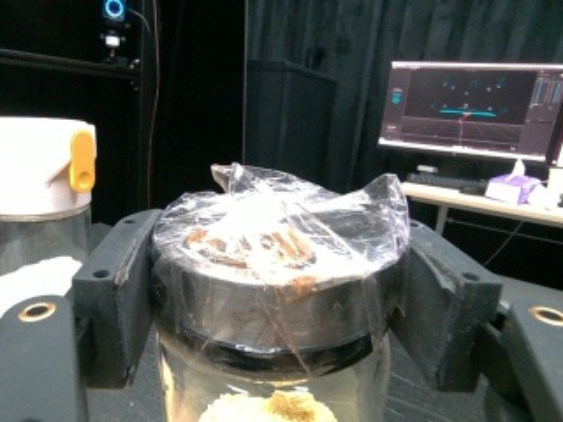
Question: Tell me the width of the monitor at (465,109) in the real world. Report lengths in cm. Tell me briefly.
Answer: My estimate is 34.5 cm.

Question: Where along the depth axis is the monitor at (465,109), counting from the camera? Report lengths in cm. Tell me briefly.
Answer: It's about 149.3 cm away.

